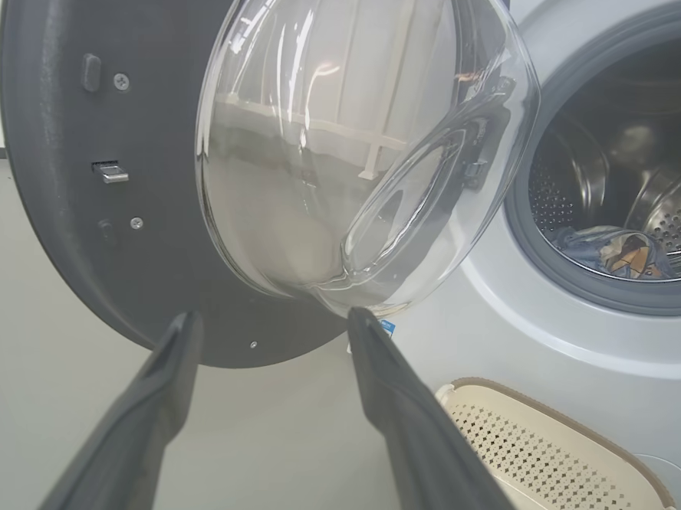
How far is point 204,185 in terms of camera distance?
0.208 m

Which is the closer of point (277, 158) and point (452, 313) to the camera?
point (277, 158)

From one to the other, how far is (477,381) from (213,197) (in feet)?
1.640

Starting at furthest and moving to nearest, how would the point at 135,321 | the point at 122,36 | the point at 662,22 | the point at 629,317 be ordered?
the point at 629,317 > the point at 662,22 > the point at 135,321 > the point at 122,36

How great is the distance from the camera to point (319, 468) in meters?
0.535

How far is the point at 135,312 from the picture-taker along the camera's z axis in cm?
21.0

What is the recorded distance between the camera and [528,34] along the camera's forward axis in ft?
1.423

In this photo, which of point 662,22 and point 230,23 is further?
point 662,22

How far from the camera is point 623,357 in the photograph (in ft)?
1.710

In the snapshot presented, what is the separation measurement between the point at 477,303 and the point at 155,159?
49.9 cm

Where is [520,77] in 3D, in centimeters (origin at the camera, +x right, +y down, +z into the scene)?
(13.4, -13.3, 29.6)

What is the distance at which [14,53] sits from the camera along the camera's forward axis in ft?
0.423

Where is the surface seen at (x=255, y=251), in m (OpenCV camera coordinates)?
(-0.059, -0.002, 0.252)

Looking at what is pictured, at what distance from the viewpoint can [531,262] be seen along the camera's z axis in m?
0.532

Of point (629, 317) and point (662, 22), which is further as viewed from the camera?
point (629, 317)

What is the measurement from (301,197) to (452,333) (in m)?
0.448

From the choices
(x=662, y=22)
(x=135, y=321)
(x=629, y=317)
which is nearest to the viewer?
(x=135, y=321)

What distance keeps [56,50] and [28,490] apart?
545mm

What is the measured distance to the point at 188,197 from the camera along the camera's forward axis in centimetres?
20.3

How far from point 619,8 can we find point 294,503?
678mm

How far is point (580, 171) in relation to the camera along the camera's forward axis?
69.8 centimetres

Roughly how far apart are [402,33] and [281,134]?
0.102 m

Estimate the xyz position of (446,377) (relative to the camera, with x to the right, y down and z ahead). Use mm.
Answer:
(171, 203, 638)
